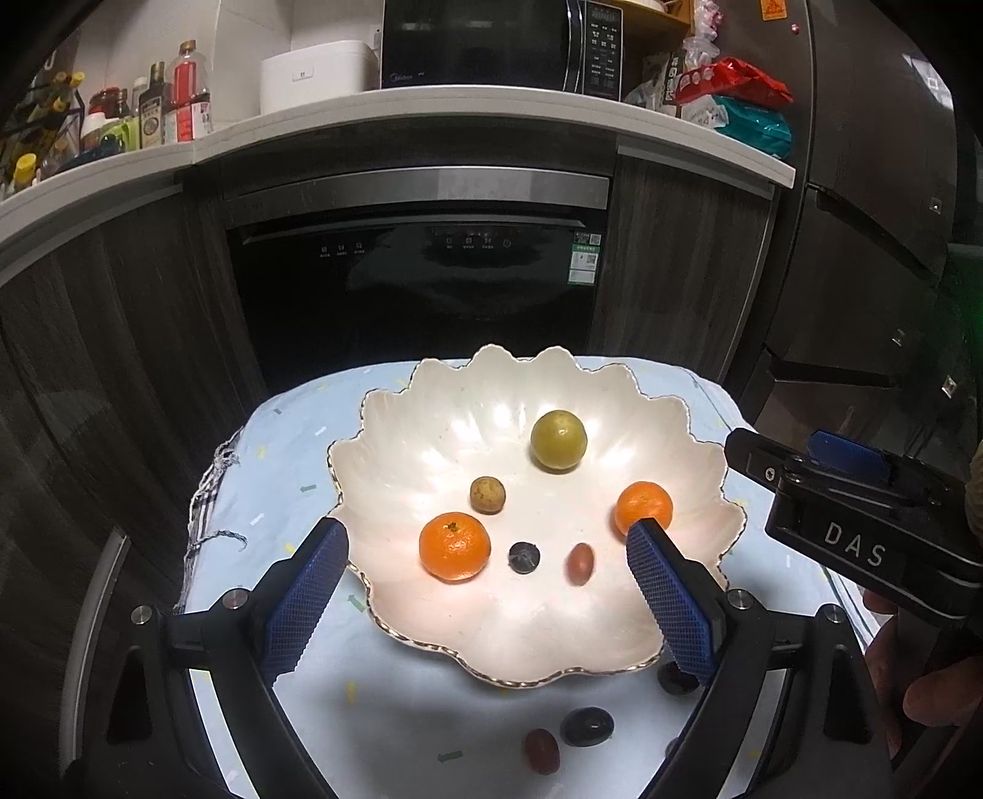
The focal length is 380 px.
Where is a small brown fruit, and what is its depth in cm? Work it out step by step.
Position in the image: (488, 495)
Opposite edges: (487, 476), (487, 514)
Apparent size = 514 - 476 = 38 px
True size ≈ 2.8 cm
Depth = focal length · true size / apparent size = 380 · 2.8 / 38 = 28.0 cm
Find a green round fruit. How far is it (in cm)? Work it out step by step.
Position in the image: (558, 440)
Opposite edges: (558, 409), (558, 474)
Apparent size = 474 - 409 = 65 px
True size ≈ 5.3 cm
Depth = focal length · true size / apparent size = 380 · 5.3 / 65 = 31.0 cm
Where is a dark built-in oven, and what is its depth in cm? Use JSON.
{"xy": [418, 276], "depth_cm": 52.6}
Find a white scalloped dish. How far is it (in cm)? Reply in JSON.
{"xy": [429, 430], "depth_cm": 31.2}
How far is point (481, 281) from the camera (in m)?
0.537
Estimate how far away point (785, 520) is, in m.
0.081
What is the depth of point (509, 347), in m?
0.616
